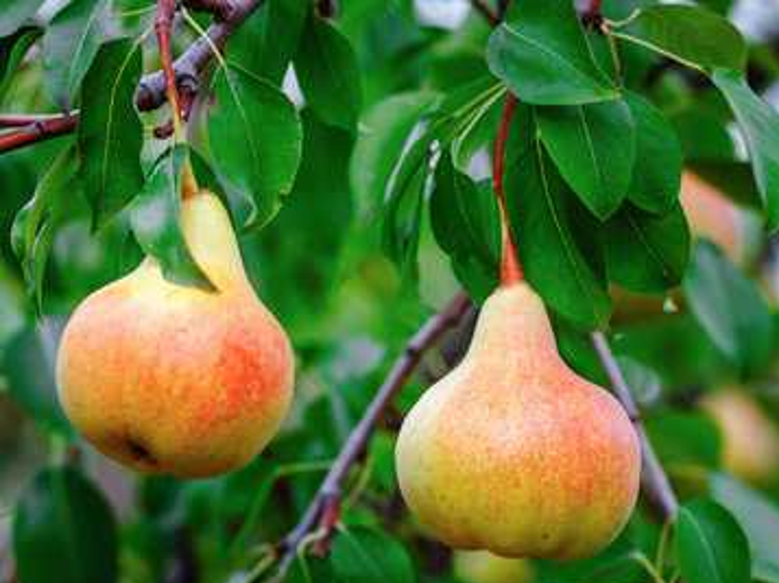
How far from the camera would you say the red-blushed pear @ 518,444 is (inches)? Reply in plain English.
The red-blushed pear @ 518,444 lies at roughly 18.6 inches from the camera.
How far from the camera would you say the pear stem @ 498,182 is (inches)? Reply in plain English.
The pear stem @ 498,182 lies at roughly 21.0 inches from the camera.
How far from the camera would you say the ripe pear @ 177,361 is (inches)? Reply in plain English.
The ripe pear @ 177,361 lies at roughly 17.8 inches from the camera.
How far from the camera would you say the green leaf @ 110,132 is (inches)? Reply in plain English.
The green leaf @ 110,132 lies at roughly 19.3 inches from the camera.
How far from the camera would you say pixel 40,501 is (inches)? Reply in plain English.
Pixel 40,501 lies at roughly 31.3 inches from the camera.
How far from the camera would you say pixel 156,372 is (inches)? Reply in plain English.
Pixel 156,372 lies at roughly 17.8 inches from the camera.
